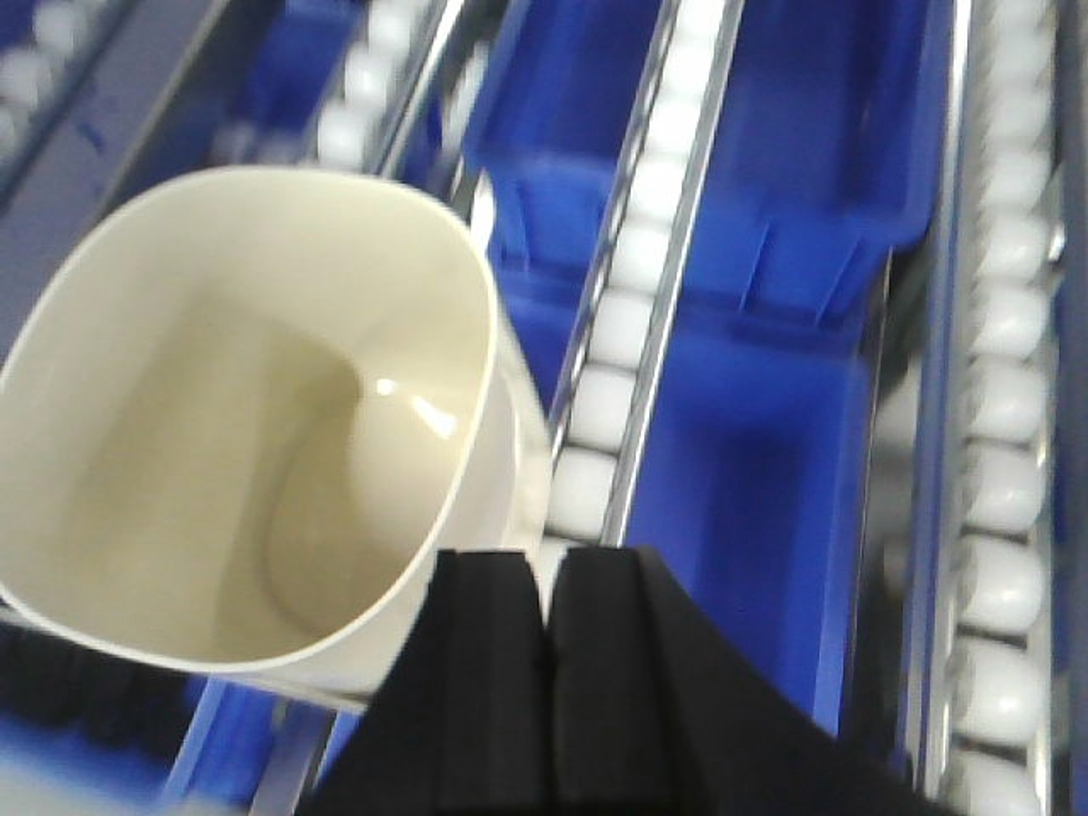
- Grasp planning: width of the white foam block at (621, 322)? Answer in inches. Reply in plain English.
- The breadth of the white foam block at (621, 322) is about 0.8 in.
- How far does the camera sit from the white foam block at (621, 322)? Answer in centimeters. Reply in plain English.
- Along the camera's viewing axis, the white foam block at (621, 322) is 33.4 cm out.
